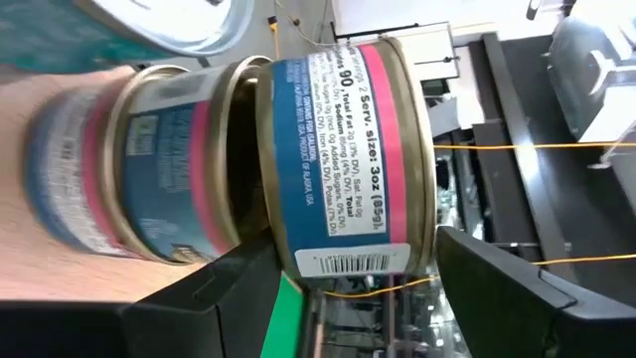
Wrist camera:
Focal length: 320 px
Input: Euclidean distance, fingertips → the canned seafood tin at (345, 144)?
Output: The separation between the fingertips and the canned seafood tin at (345, 144) measures 3.6 centimeters.
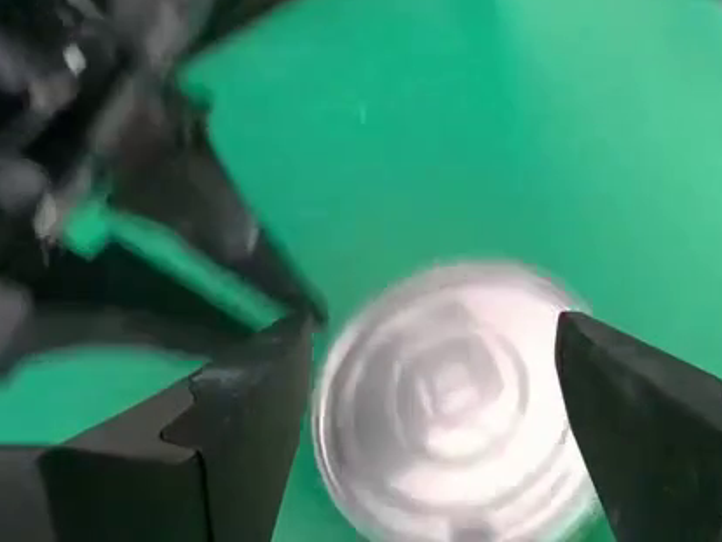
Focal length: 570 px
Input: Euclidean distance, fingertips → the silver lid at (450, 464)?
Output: The separation between the fingertips and the silver lid at (450, 464) measures 5.5 centimeters.
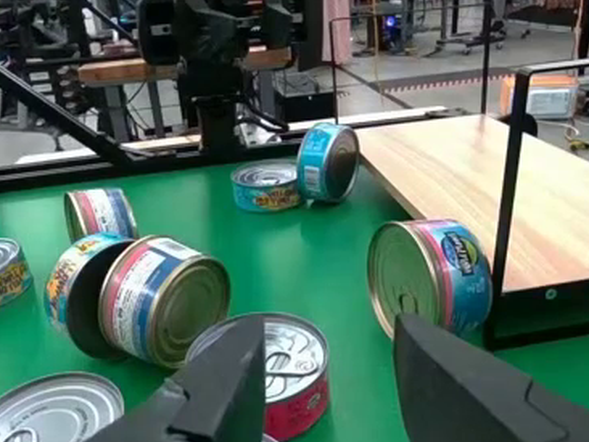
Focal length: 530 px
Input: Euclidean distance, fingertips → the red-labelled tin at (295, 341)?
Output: The separation between the fingertips and the red-labelled tin at (295, 341) measures 21.9 centimeters.
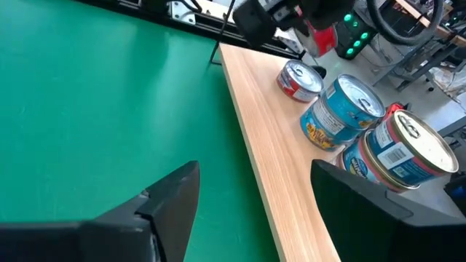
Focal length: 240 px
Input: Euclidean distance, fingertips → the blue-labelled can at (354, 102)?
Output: The separation between the fingertips and the blue-labelled can at (354, 102) measures 26.7 centimeters.
